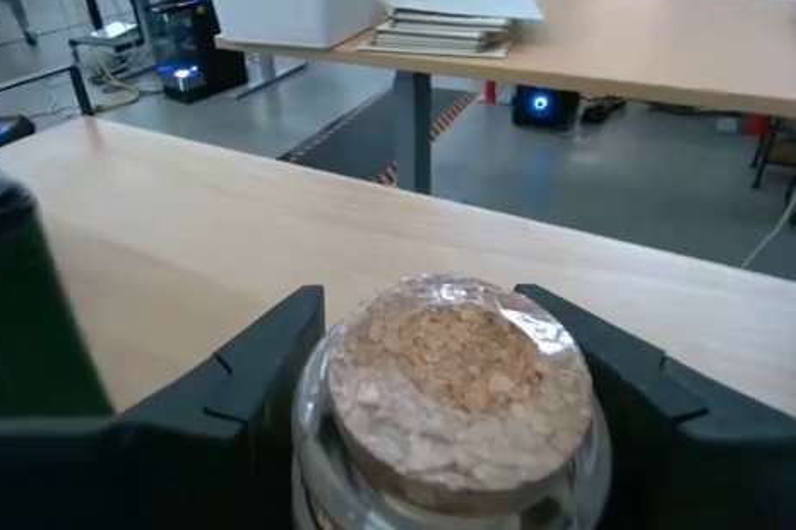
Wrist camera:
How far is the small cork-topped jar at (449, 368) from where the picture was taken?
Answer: Around 7.1 centimetres
